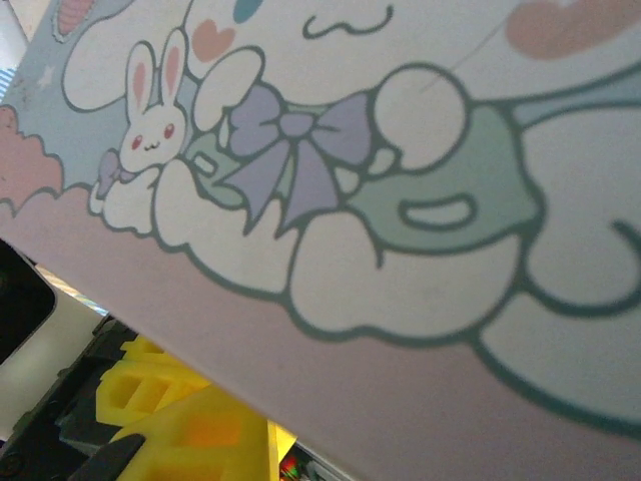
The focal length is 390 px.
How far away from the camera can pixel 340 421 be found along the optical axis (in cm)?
5.5

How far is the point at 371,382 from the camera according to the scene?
0.054 meters

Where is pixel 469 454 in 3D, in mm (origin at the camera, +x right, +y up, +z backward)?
(19, -26, -48)

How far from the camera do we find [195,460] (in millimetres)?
57

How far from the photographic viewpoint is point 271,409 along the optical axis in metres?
0.061

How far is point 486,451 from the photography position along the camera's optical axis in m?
0.047

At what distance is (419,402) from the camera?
5.1 cm

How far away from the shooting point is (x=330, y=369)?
0.058 m

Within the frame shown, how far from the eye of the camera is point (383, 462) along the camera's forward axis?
52mm

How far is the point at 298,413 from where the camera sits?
5.8 cm
